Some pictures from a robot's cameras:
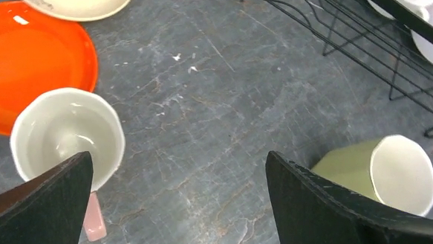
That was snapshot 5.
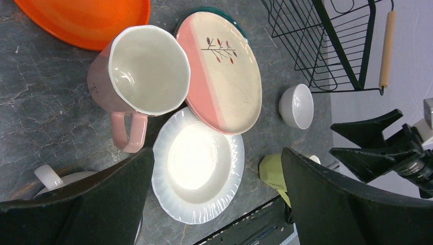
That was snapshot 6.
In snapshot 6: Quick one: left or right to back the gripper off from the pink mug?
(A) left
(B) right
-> B
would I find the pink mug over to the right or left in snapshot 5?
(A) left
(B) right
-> A
